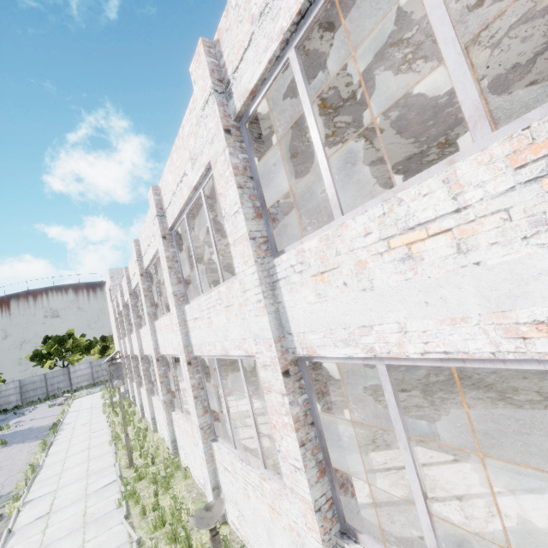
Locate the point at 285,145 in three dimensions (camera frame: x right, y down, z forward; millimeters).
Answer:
(234, -2612, 5555)

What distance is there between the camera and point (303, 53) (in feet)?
11.8

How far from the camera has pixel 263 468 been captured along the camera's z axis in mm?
5012

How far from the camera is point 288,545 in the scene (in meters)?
4.35

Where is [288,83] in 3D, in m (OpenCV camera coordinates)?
(0.21, -2.80, 4.03)

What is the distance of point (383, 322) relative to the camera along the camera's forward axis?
2.43 metres

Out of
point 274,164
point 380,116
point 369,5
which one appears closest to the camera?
point 369,5

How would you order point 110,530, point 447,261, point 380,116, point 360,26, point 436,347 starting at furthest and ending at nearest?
1. point 110,530
2. point 380,116
3. point 360,26
4. point 436,347
5. point 447,261

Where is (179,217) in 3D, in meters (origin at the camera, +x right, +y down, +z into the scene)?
(-2.42, -1.46, 7.00)

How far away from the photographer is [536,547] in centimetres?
334

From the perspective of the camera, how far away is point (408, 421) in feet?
22.8

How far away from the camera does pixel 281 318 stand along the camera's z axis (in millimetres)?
3719

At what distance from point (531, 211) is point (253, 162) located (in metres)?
3.26

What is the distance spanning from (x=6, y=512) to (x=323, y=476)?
44.4 feet

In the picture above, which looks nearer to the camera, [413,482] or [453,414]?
[413,482]

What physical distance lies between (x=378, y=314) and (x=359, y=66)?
12.4 ft

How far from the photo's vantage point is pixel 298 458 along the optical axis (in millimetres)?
3453

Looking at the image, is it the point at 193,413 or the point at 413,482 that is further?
the point at 193,413

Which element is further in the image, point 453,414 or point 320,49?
point 453,414

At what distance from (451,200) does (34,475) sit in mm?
18785

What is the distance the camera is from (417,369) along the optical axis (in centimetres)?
1059

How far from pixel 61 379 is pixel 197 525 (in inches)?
2110

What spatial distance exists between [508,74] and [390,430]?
7865 mm
